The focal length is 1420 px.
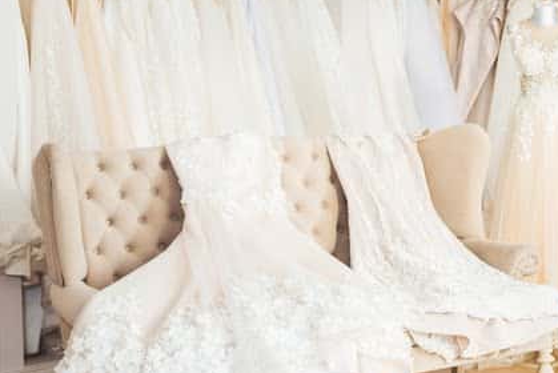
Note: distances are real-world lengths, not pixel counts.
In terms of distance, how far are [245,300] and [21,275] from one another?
1.38 meters

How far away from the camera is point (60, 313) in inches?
168

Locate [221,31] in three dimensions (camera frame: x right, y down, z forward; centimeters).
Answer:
(-24, -65, 595)

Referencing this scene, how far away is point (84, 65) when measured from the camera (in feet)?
18.0

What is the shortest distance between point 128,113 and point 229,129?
21.4 inches

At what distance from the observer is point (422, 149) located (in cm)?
512

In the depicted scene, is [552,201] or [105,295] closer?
[105,295]

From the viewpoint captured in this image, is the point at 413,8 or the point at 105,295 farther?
the point at 413,8

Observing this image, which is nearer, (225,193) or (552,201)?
(225,193)

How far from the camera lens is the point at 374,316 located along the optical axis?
4.09m

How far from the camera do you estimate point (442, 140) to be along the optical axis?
507 cm

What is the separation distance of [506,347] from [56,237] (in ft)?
4.69

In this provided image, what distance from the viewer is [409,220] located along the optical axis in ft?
15.8

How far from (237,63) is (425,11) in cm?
148

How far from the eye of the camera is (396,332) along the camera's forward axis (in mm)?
4126

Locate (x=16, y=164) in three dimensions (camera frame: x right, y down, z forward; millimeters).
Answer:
(-936, -81, 5185)

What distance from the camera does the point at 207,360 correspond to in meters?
3.88

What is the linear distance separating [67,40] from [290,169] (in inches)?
44.4

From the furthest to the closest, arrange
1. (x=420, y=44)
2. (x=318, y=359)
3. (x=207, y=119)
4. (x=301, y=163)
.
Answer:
(x=420, y=44), (x=207, y=119), (x=301, y=163), (x=318, y=359)

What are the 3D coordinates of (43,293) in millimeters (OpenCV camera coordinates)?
(-885, 403, 5474)

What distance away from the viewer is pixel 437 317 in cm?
429

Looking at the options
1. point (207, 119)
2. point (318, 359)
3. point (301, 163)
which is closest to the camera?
point (318, 359)

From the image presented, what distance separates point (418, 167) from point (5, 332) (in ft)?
5.31
